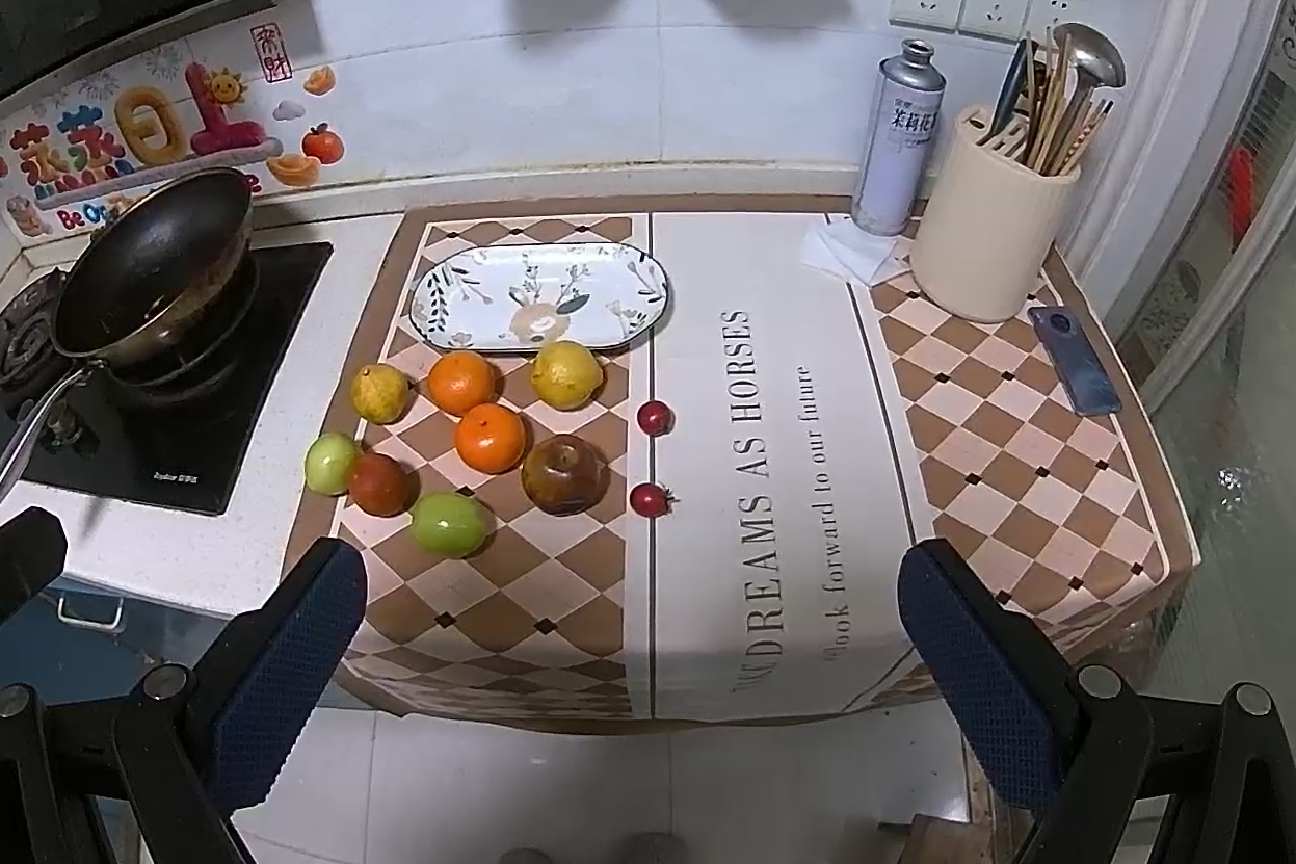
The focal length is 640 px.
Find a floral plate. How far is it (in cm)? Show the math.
Position in the image: (506, 297)
Opposite edges: (410, 301), (669, 294)
Size in the image = sqrt((669 - 410)**2 + (301 - 294)**2) = 259 px
Actual size ~ 28.0 cm
Distance from the camera = focal length * actual size / size in the image = 640 * 28.0 / 259 = 69.2 cm
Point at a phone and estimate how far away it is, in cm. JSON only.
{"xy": [1089, 387], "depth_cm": 57.0}
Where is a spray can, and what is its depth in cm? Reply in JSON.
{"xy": [909, 86], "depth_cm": 59.3}
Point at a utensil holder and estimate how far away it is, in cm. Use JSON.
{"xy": [990, 217], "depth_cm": 55.3}
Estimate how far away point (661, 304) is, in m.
0.650
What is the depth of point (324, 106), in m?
0.698
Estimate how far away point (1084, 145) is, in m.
0.477
